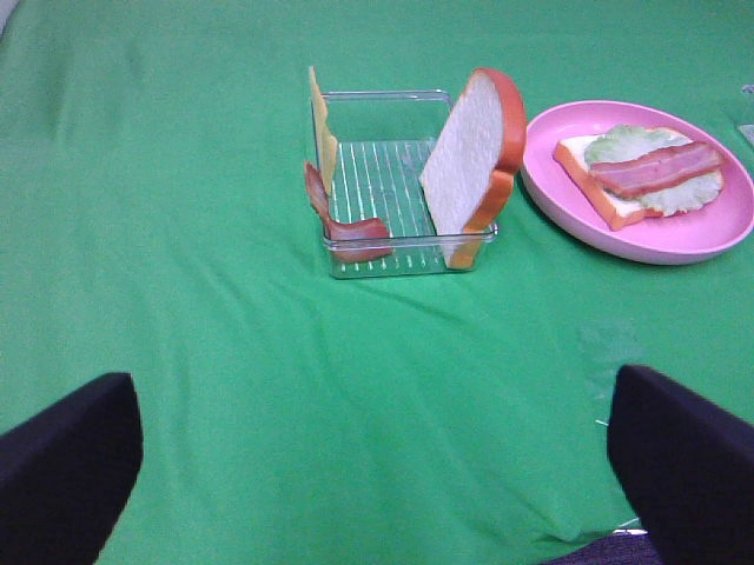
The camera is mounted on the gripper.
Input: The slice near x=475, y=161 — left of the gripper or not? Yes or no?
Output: no
